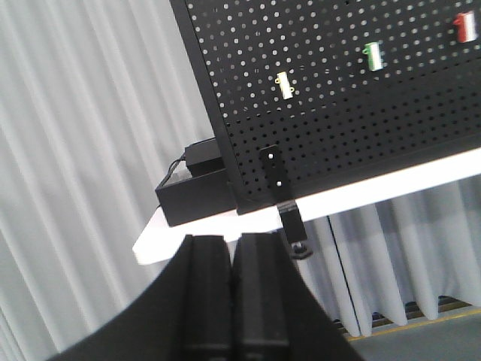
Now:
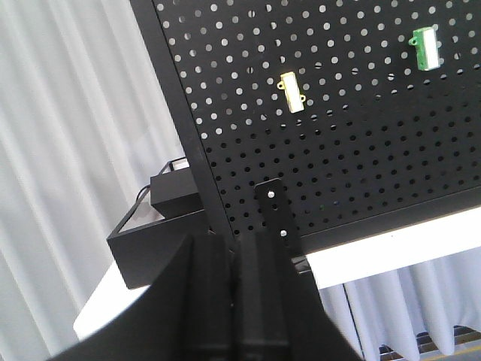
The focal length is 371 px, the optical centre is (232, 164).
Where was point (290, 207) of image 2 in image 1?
[284, 165]
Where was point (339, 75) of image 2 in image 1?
[316, 74]
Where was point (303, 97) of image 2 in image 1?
[292, 89]
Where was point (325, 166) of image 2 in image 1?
[308, 136]
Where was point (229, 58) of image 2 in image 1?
[243, 62]
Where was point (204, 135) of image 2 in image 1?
[225, 115]
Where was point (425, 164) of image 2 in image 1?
[377, 135]
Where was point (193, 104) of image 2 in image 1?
[218, 94]
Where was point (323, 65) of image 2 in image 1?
[305, 67]
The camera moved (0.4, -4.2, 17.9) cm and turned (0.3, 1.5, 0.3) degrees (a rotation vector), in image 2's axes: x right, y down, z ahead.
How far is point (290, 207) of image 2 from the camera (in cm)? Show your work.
Match in image 1: (284, 165)
Lens distortion: small
With the camera's turn undone = (284, 165) rotated by (-0.3, -1.5, -0.3) degrees = (274, 167)
Shift in y = 167 - 207 = -40 px
Pixels from centre = 167 - 164 = 3 px
Depth = (focal length * move down - pixels from centre * move ahead) / shift = (371 * (-4.2) - 3 * 17.9) / (-40) = (-1558.2 - 53.7) / (-40) = -1611.9 / (-40) = 40.3 cm
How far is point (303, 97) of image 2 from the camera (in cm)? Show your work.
Match in image 1: (292, 89)
Lens distortion: small
With the camera's turn undone = (292, 89) rotated by (-0.3, -1.5, -0.3) degrees = (282, 91)
Shift in x = 282 - 303 = -21 px
Pixels from centre = 282 - 232 = 50 px
Depth = (focal length * move right - pixels from centre * move ahead) / shift = (371 * 0.4 - 50 * 17.9) / (-21) = (148.4 - 895) / (-21) = -746.6 / (-21) = 35.6 cm
